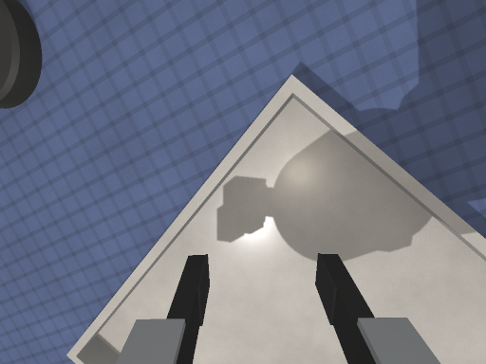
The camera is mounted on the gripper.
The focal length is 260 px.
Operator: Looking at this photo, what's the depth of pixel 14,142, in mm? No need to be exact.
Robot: About 222 millimeters
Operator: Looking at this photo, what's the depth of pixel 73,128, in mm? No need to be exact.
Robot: About 208 millimeters
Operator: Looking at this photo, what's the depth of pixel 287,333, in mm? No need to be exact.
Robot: About 204 millimeters
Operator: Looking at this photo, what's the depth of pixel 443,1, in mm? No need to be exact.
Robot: About 146 millimeters
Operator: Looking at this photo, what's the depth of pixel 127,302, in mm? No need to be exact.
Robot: About 228 millimeters
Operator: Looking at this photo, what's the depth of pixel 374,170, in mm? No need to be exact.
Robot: About 168 millimeters
